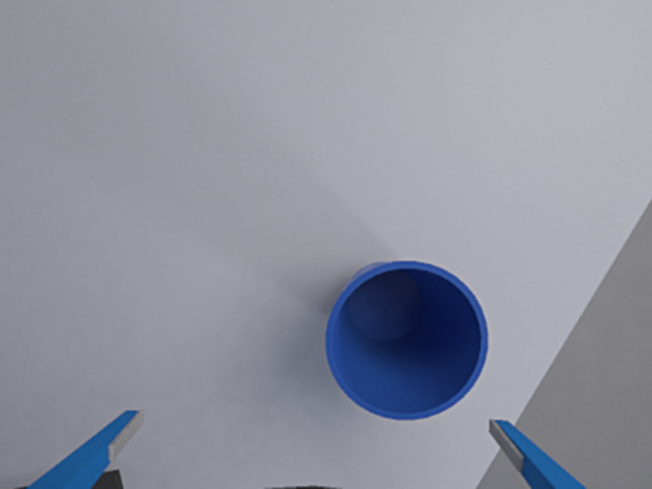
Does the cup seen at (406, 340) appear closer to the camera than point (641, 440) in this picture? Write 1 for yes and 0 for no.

1

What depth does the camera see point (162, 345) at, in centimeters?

30.4 cm from the camera.

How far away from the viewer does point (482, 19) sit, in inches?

About 11.4 in from the camera.

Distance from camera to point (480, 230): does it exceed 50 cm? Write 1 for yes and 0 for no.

0

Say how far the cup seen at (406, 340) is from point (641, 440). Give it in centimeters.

It's about 101.1 cm.

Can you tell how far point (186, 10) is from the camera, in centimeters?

Approximately 28.7 cm.

